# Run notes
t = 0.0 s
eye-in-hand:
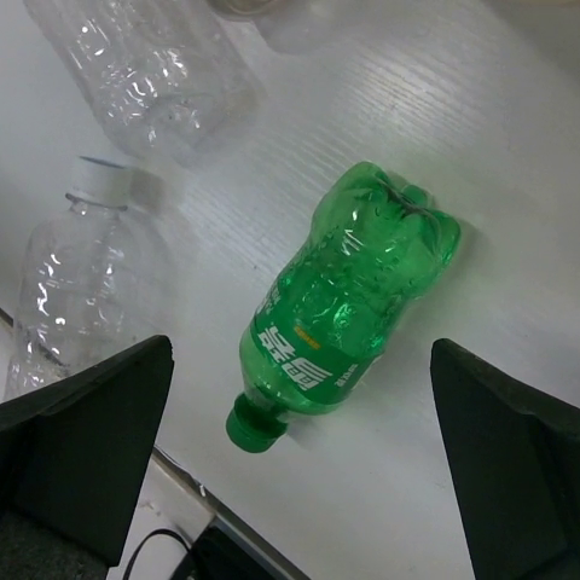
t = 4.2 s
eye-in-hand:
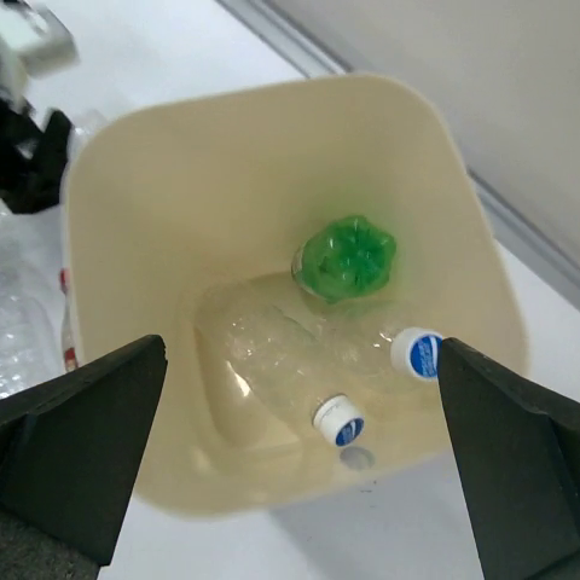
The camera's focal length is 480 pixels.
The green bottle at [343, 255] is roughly sixty-eight millimetres across.
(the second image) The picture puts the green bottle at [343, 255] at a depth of three hundred fifty-four millimetres.
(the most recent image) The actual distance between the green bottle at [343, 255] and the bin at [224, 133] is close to one hundred twenty-nine millimetres.
